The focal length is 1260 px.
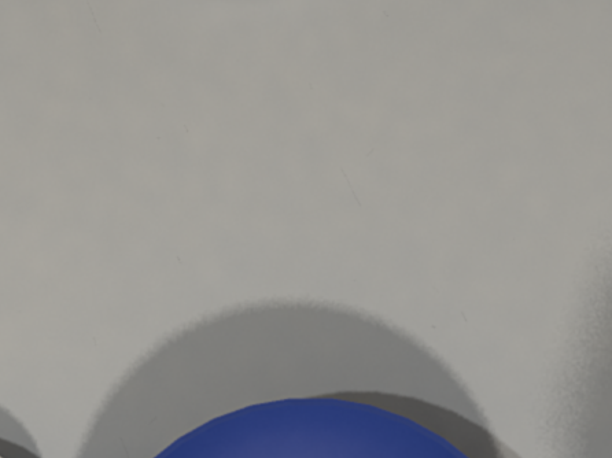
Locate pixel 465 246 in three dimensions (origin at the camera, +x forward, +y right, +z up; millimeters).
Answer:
(616, 78, -8)

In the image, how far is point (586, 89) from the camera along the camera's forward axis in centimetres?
64.4

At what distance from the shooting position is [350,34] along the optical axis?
66.6cm

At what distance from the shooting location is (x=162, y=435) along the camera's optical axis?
0.588 metres

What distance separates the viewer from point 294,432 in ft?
1.812

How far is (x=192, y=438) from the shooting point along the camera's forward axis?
0.537m

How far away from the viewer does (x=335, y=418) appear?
54.6 centimetres

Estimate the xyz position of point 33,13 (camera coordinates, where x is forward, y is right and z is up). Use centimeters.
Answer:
(68.4, -14.9, 11.8)

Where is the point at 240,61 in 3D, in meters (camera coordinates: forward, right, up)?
(0.664, -0.034, 0.089)

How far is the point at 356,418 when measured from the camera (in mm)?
543

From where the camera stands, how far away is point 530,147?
2.080 ft

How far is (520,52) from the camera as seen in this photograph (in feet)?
2.149
